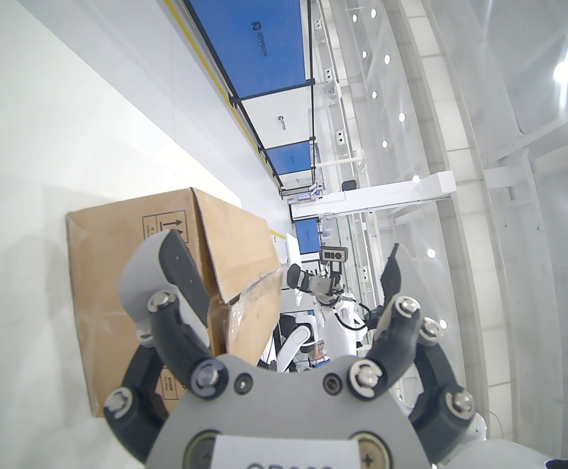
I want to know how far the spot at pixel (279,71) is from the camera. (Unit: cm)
253.9 centimeters.
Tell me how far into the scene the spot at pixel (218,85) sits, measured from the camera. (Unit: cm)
251.0 centimeters.
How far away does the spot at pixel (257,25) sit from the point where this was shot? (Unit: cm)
195.3 centimeters.
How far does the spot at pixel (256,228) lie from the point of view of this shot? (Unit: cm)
40.0 centimeters.
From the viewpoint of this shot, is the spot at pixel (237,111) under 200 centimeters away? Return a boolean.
False
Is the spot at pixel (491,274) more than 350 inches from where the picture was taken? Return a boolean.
False
